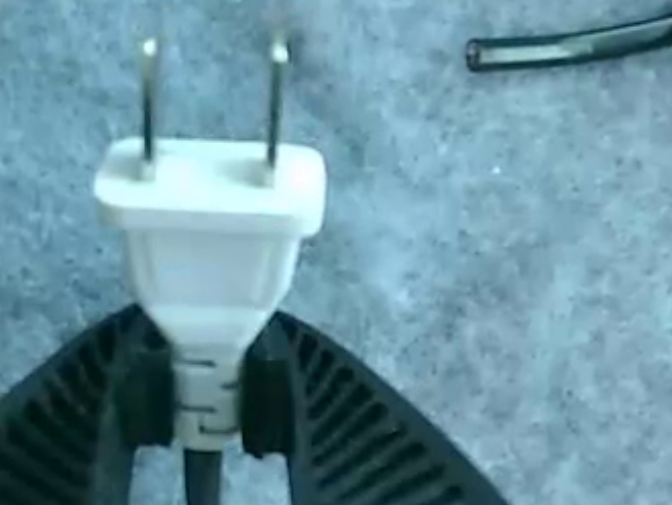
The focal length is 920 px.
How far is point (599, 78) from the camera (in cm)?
15.3
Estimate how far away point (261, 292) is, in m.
0.11
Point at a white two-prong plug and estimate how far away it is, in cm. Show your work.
Location: (216, 216)
Edges: (128, 263), (325, 198)
Span in the image = sqrt((325 - 128)**2 + (263 - 198)**2) = 207 px
Physical span ~ 2.4 cm
Depth = focal length * physical span / span in the image = 920 * 2.4 / 207 = 10.7 cm
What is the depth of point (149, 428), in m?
0.11
